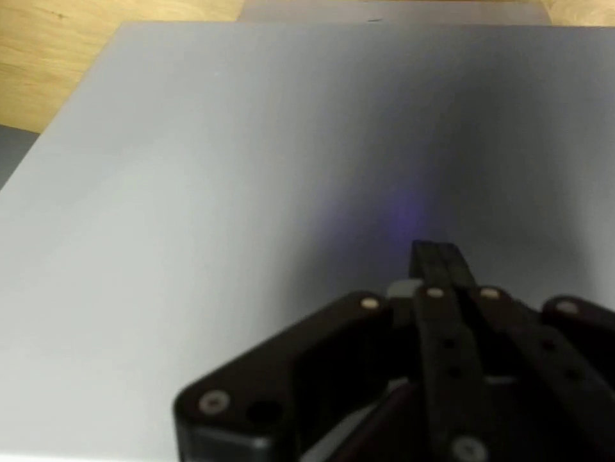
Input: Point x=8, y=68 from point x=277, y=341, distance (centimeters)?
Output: 90.8 centimeters
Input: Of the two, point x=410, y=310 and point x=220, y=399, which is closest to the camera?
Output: Point x=220, y=399
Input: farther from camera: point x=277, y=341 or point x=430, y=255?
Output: Point x=430, y=255
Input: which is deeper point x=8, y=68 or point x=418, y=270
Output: Point x=8, y=68
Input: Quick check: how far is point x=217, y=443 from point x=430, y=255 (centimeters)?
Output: 9.7 centimeters
